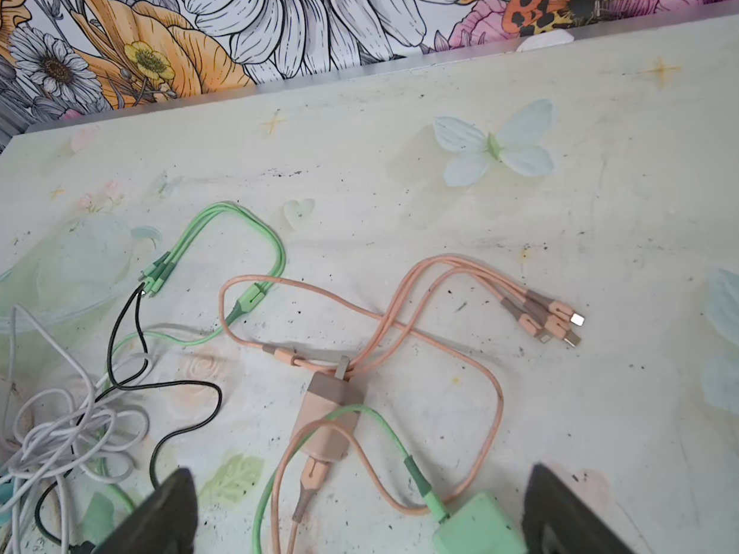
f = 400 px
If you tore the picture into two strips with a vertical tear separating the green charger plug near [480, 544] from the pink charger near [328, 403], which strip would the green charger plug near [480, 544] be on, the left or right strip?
right
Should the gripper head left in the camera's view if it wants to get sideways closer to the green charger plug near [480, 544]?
no
